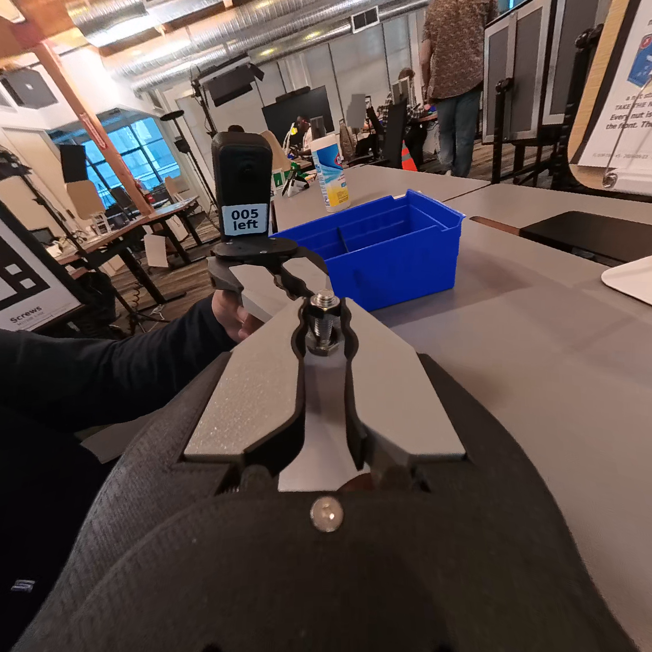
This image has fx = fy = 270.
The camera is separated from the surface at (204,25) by 4167 mm.
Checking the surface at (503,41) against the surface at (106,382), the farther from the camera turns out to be the surface at (503,41).
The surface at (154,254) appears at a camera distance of 3747 mm.
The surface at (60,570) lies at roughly 261 mm from the camera.
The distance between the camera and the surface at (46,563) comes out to 259 mm.
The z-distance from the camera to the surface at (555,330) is 283 mm.
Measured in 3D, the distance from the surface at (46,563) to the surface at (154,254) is 4235 mm.
